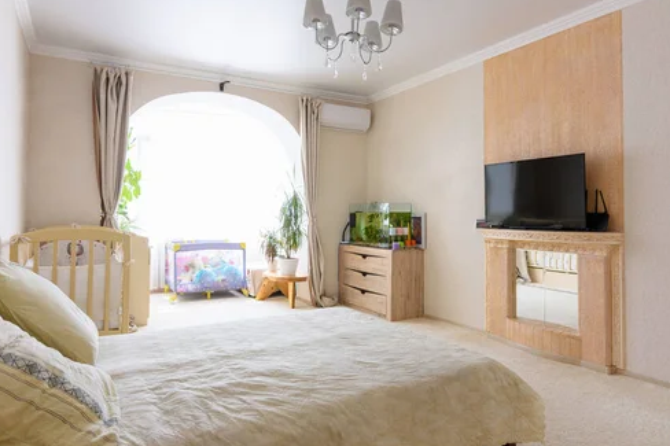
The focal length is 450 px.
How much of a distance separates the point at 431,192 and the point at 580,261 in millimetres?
1721

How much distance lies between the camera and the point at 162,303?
5.52m

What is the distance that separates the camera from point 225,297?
5.96m

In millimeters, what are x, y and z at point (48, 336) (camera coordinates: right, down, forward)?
(-1017, 403, 1623)

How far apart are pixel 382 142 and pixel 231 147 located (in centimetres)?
263

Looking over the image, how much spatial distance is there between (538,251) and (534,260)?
0.08 meters

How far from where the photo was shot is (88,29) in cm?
361

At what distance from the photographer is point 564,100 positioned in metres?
3.38

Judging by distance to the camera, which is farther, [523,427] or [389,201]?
[389,201]

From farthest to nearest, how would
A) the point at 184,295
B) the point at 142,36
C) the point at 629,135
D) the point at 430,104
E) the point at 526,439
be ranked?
1. the point at 184,295
2. the point at 430,104
3. the point at 142,36
4. the point at 629,135
5. the point at 526,439

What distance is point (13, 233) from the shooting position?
10.5 ft

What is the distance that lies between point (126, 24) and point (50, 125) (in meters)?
1.27

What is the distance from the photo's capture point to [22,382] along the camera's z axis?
1.11 meters

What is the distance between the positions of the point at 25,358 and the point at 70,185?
347cm

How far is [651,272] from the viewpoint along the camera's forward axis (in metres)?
2.91

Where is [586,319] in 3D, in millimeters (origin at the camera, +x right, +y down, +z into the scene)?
(1798, 681, 3212)

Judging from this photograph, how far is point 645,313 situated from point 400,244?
2.26 m

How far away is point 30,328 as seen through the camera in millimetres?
1595

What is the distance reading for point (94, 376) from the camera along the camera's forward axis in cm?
142

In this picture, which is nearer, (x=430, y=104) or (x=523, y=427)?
(x=523, y=427)

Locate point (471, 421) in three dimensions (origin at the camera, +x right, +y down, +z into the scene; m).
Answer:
(0.54, 0.78, 1.79)

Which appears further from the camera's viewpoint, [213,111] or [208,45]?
[213,111]

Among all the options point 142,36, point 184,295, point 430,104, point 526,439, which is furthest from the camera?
point 184,295
